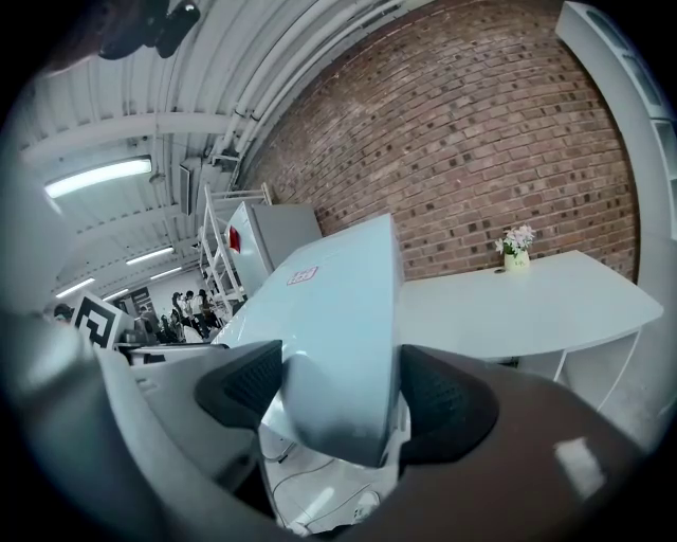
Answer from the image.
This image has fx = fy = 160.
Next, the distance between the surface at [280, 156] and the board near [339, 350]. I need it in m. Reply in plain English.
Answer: The segment joining the surface at [280, 156] and the board near [339, 350] has a length of 1.748 m.
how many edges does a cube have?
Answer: A cube has 12 edges.
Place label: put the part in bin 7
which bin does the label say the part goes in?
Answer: Bin 7
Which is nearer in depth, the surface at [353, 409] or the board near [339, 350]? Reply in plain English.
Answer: Of the surface at [353, 409] and the board near [339, 350], the lower depth value goes to the surface at [353, 409].
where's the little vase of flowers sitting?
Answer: It's on the white table by the brick wall.
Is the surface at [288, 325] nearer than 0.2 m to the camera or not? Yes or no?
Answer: Yes
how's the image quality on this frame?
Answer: Strong fisheye distortion, dark corners, a bit soft
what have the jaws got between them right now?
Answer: A pale, white-blue box-like object with a small red marking on it.
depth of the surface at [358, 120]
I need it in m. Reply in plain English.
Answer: In camera coordinates, the surface at [358, 120] has a depth of 0.812 m.
